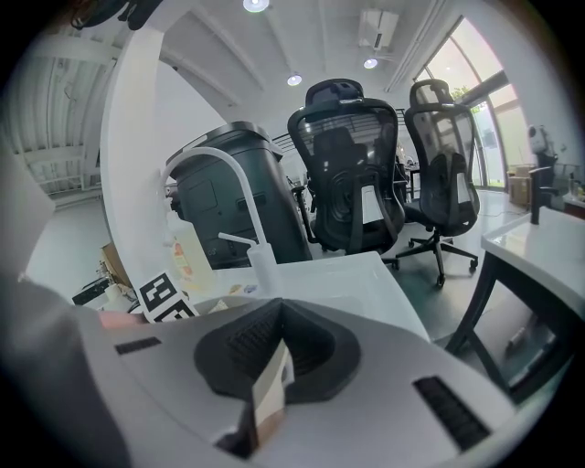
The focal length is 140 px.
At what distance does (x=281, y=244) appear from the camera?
583 mm

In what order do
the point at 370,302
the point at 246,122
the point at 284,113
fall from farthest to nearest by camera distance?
the point at 284,113 → the point at 246,122 → the point at 370,302

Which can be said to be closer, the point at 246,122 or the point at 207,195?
the point at 246,122

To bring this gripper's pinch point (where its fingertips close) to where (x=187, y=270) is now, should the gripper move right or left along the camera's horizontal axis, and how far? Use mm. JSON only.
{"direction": "left", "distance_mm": 295}

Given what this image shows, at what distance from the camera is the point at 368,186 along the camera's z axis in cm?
52.7

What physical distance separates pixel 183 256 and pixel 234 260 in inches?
10.56

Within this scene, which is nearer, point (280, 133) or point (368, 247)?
point (368, 247)

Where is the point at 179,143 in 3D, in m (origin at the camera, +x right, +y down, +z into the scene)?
(-1.384, -1.143, 1.307)

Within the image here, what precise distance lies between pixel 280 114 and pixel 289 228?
574.0cm

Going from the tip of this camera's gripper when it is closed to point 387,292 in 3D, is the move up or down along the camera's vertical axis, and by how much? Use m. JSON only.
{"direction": "down", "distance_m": 0.046}

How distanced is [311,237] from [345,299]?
67.6 centimetres

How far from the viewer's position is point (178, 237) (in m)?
0.33

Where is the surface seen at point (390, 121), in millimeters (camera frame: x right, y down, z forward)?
(461, -504, 430)

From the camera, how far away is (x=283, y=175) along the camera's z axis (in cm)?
63.1

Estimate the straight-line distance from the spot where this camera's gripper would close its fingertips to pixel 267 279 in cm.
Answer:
19.7

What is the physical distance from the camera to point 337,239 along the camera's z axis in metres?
0.62

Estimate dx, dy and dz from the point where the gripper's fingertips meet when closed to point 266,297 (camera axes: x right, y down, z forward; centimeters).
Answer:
(-4.2, 9.4, 19.1)

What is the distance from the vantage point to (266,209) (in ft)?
1.79

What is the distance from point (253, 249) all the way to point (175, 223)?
0.27 m

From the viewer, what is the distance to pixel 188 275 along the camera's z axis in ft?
1.19

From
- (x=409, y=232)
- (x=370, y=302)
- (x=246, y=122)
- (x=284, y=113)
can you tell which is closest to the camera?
(x=370, y=302)

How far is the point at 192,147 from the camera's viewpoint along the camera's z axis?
1.406ft

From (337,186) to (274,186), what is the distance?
28.5 centimetres

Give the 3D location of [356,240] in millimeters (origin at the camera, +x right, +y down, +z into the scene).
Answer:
(306, 34, 574)

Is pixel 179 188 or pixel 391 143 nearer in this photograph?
pixel 391 143

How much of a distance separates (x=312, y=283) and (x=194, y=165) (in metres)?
0.66

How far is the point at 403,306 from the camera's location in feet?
0.49
